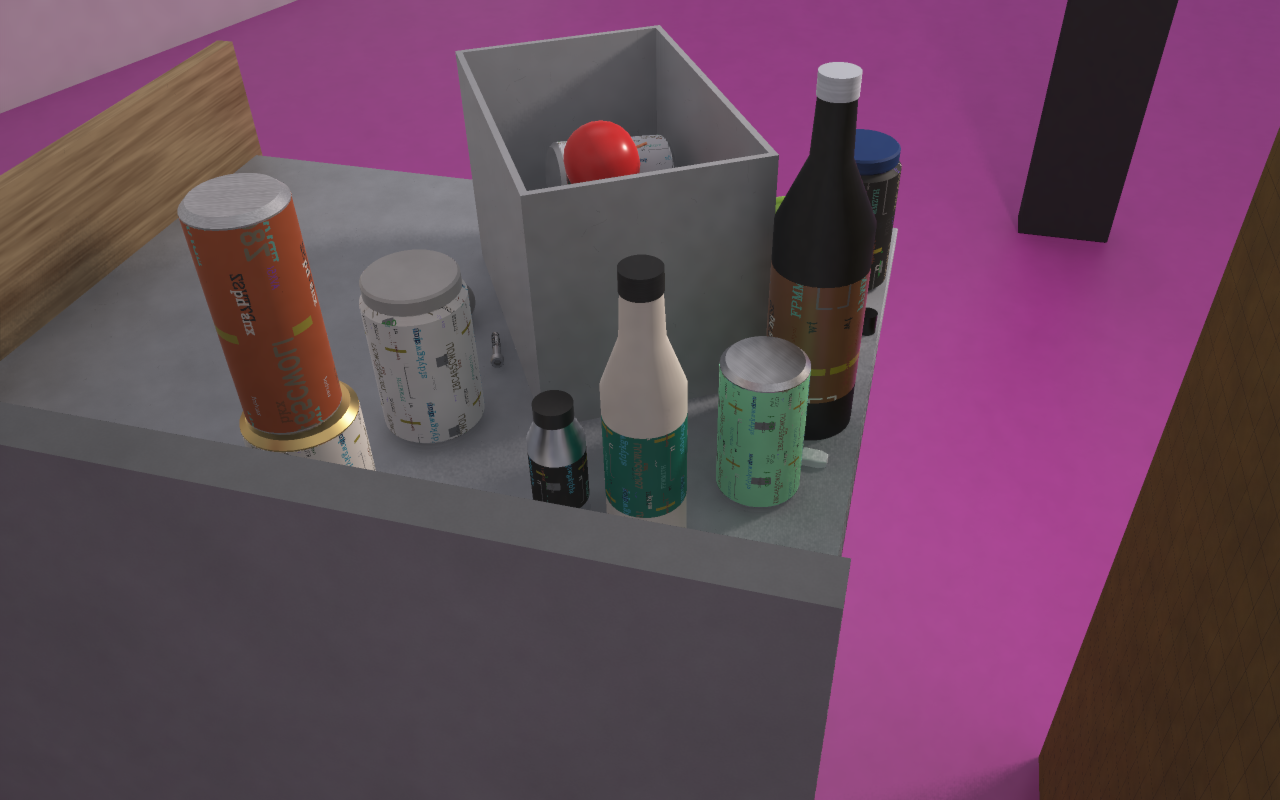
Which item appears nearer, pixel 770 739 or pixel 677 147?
pixel 770 739

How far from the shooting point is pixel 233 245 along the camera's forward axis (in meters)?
0.495

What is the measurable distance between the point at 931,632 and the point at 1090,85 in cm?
153.3

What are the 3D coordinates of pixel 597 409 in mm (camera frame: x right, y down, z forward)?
(-36, 8, 898)

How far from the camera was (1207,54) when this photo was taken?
12.669 ft

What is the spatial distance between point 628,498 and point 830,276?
221 millimetres

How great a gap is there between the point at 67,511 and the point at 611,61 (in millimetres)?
766

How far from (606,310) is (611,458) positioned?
6.09 inches

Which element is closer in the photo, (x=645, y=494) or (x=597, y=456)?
(x=645, y=494)

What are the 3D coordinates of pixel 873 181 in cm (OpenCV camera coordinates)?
(21.4, -20.0, 96.2)

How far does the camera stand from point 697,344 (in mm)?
887

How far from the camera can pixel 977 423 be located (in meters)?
2.270

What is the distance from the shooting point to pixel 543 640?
13.73 inches

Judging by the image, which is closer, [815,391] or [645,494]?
[645,494]

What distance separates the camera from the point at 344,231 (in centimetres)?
116.5

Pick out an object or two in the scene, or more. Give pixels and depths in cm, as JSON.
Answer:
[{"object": "bottle", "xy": [825, 255], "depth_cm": 76.4}, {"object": "jar", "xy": [422, 345], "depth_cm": 81.3}]

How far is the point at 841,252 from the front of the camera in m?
0.763

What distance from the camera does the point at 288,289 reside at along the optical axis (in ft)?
1.714
